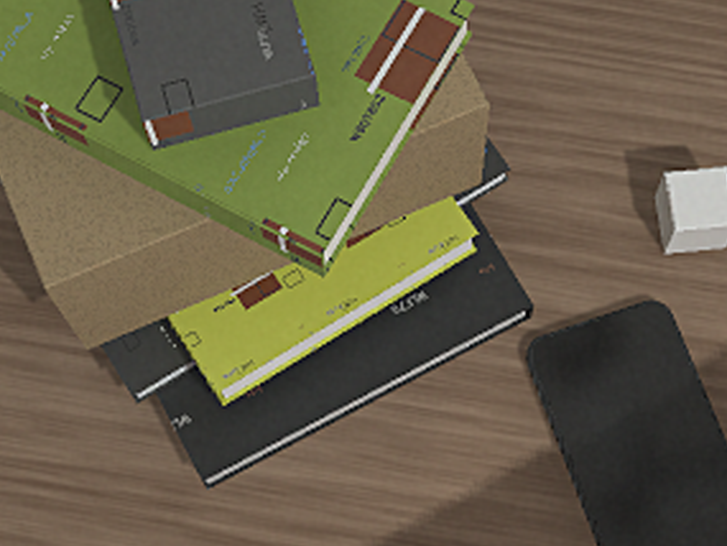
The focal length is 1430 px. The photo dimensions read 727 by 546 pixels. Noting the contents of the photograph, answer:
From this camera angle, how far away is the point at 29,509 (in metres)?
0.637

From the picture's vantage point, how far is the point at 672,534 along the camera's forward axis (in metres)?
0.615

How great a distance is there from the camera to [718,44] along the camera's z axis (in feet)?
2.331

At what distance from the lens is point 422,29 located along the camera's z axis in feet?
1.809

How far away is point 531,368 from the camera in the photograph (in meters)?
0.645

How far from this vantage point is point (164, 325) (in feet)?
2.085

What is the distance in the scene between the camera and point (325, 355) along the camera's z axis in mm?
640

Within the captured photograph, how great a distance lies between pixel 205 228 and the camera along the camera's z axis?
1.818 ft

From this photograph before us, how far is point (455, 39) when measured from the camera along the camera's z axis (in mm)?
561
